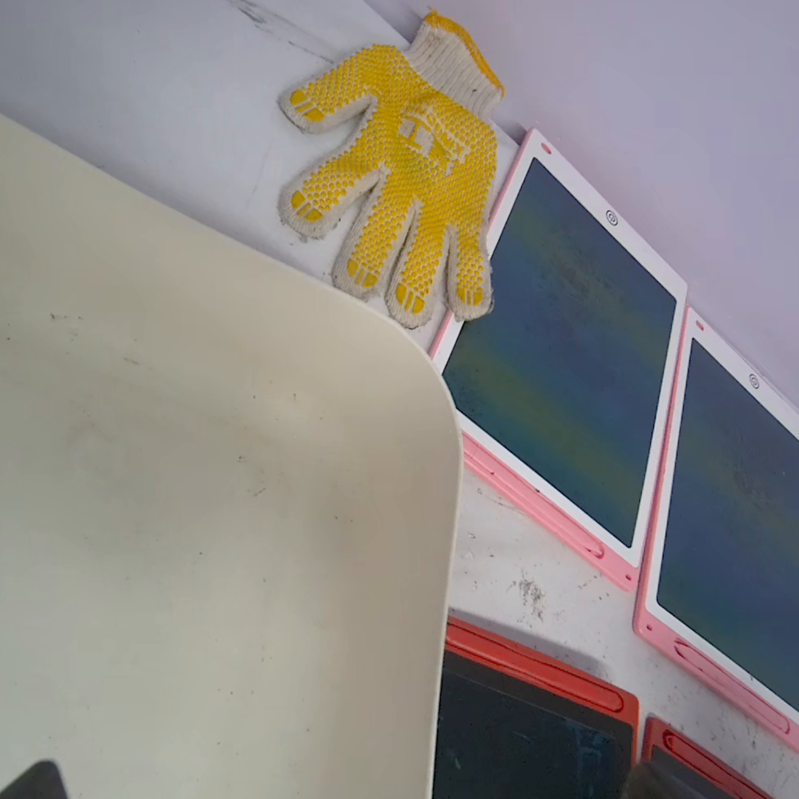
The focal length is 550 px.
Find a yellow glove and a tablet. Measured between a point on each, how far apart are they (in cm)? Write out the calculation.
Yellow glove: at (417, 158), depth ≈ 35.9 cm
Tablet: at (723, 613), depth ≈ 38.8 cm
Gap in the image plane ≈ 35.8 cm
Depth gap = 38.8 − 35.9 = 2.9 cm
Straight-line distance = √(gap in the image plane² + depth gap²) = √(35.8² + 2.9²) = 35.9 cm
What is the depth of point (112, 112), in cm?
27.6
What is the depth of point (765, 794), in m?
0.359
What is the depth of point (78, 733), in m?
0.199
